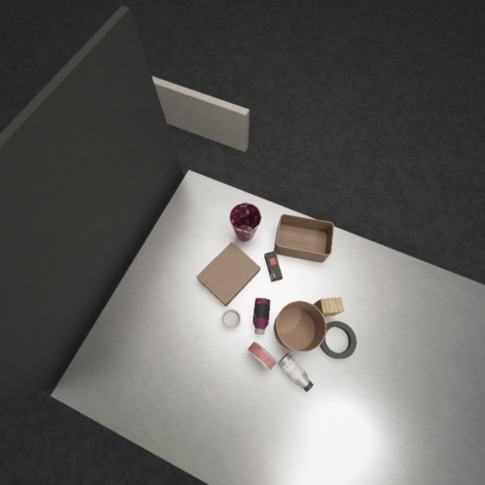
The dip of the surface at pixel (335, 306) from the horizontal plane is 0°.
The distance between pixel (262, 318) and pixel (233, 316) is 10 centimetres.
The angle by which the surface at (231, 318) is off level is 1°.
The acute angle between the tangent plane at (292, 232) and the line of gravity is 90°.
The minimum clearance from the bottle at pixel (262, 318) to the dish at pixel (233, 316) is 3 centimetres.
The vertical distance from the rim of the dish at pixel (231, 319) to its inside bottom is 2 centimetres.
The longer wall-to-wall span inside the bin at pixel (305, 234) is 17 centimetres.
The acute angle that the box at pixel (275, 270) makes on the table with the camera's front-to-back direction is 14°.
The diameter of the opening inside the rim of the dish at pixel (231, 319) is 5 centimetres.
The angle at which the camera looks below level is 69°.
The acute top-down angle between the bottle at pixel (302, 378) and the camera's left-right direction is 48°.
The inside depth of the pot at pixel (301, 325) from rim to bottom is 11 centimetres.
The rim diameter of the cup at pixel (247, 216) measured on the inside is 10 centimetres.
